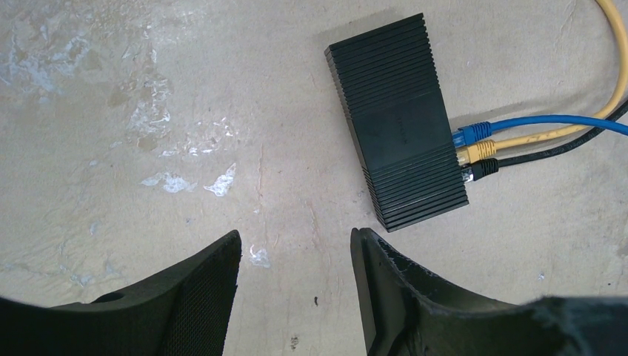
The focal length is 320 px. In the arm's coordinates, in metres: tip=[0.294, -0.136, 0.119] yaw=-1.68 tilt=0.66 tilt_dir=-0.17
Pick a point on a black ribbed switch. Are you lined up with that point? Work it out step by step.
Black ribbed switch: pixel (380, 62)
Spot straight below the gripper: (301, 186)
Gap right in the picture: about 0.052 m
Gap up in the picture: about 0.090 m
Picture right, in the arm's axes = (cos(yaw), sin(yaw)) = (cos(-1.68), sin(-1.68)) = (-0.109, -0.994)
Picture up, in the arm's axes = (-sin(yaw), cos(yaw)) = (0.994, -0.109)
Move = gap right * picture right + gap up * picture up = 0.052 * (-0.109, -0.994) + 0.090 * (0.994, -0.109) = (0.084, -0.061) m
New position = tip + move = (0.294, -0.136) + (0.084, -0.061) = (0.378, -0.197) m
Distance to move = sqrt(0.084^2 + (-0.061)^2) = 0.104 m
Lined up (within 0.02 m)? 0.104 >= 0.02, so no
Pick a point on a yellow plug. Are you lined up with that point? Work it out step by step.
Yellow plug: pixel (480, 150)
Spot straight below the gripper: (301, 186)
Gap right in the picture: about 0.135 m
Gap up in the picture: about 0.032 m
Picture right, in the arm's axes = (cos(yaw), sin(yaw)) = (cos(-1.68), sin(-1.68)) = (-0.109, -0.994)
Picture up, in the arm's axes = (-sin(yaw), cos(yaw)) = (0.994, -0.109)
Move = gap right * picture right + gap up * picture up = 0.135 * (-0.109, -0.994) + 0.032 * (0.994, -0.109) = (0.017, -0.138) m
New position = tip + move = (0.294, -0.136) + (0.017, -0.138) = (0.311, -0.274) m
Distance to move = sqrt(0.017^2 + (-0.138)^2) = 0.139 m
Lined up (within 0.02 m)? 0.139 >= 0.02, so no
